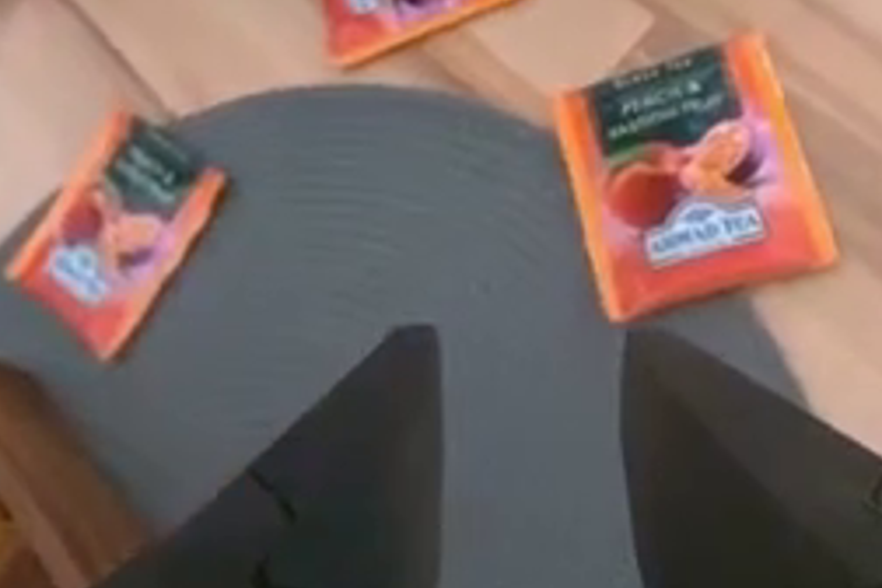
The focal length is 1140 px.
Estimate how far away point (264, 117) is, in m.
0.407
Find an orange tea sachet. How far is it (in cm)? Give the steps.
Position in the image: (677, 138)
Edges: (579, 207), (799, 147)
Apparent span = sqrt((799 - 579)**2 + (207 - 147)**2) = 228 px
Physical span ~ 6.5 cm
Depth = focal length * physical span / apparent span = 1140 * 6.5 / 228 = 32.5 cm
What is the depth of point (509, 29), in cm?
37.8
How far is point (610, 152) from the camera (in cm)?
34.1
